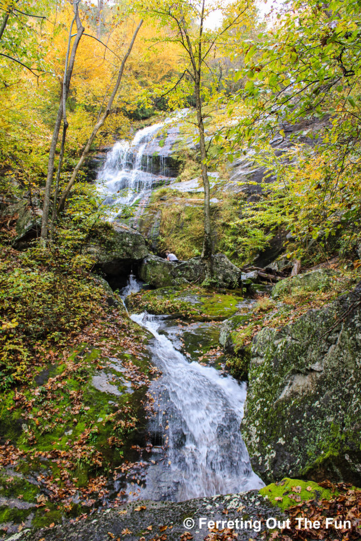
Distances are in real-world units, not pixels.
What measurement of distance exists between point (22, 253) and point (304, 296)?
7.03 meters

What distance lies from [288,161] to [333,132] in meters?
10.8

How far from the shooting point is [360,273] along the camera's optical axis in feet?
12.9

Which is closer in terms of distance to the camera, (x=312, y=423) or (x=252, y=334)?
(x=312, y=423)

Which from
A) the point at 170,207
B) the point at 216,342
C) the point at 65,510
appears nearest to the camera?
the point at 65,510

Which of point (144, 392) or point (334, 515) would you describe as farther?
point (144, 392)

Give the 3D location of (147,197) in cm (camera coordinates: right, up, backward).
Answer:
(-222, 495, -1711)

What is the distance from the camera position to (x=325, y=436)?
288 centimetres

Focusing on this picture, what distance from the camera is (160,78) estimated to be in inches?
1027

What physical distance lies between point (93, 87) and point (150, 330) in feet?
43.6

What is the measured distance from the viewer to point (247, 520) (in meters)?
2.50

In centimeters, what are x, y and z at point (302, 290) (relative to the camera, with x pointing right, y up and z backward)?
(258, -43, -535)

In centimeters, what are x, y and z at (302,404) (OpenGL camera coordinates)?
(156, -173, -325)

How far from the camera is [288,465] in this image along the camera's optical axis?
3033mm

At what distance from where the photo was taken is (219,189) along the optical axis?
16.1 m

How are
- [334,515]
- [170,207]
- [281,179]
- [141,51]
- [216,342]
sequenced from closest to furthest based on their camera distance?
[334,515] → [216,342] → [281,179] → [170,207] → [141,51]

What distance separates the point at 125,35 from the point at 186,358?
13.8 metres

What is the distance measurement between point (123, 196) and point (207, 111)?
1726 cm

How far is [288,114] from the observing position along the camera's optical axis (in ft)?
9.58

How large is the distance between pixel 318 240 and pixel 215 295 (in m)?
4.89

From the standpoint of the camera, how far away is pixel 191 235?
14.6 meters

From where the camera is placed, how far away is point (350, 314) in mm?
3229

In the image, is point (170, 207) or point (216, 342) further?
point (170, 207)
